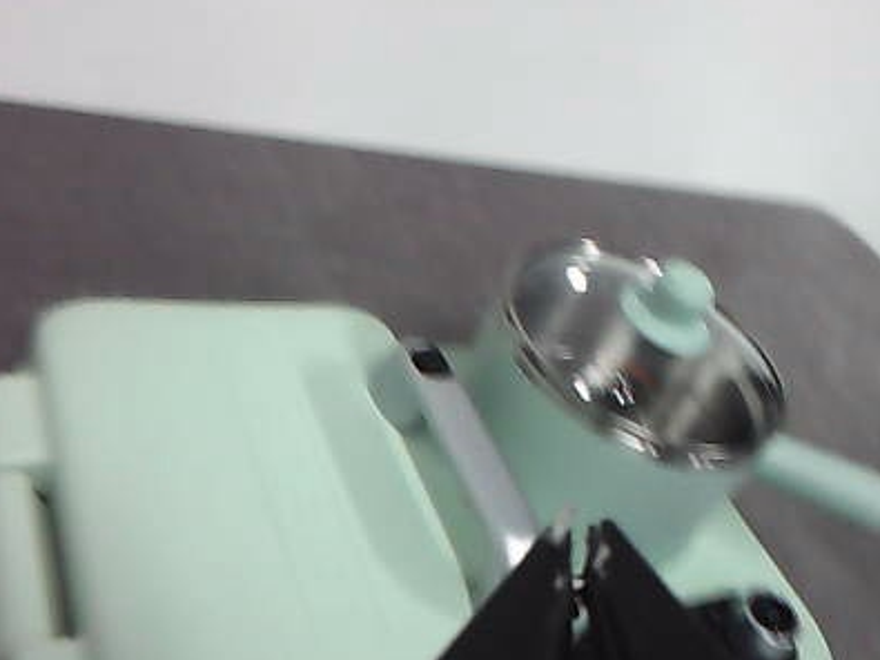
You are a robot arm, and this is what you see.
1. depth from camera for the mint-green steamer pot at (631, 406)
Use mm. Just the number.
487
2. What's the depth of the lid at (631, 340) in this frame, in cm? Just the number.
49.1
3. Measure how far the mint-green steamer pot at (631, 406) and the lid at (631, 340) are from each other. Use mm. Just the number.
32
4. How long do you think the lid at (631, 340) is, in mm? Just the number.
148
